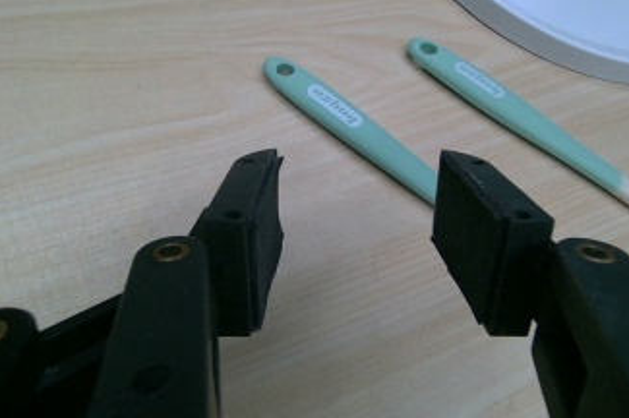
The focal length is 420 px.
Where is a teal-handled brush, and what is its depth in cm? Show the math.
Location: (357, 128)
Edge pixels: (342, 140), (362, 114)
Apparent span = sqrt((362 - 342)^2 + (140 - 114)^2) = 33 px
Actual span ≈ 1.3 cm
Depth = focal length * actual span / apparent span = 420 * 1.3 / 33 = 16.5 cm
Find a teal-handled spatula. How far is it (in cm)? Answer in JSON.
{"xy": [521, 119], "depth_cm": 17.7}
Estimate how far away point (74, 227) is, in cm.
12.5
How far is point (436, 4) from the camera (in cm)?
21.3
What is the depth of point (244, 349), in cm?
11.9
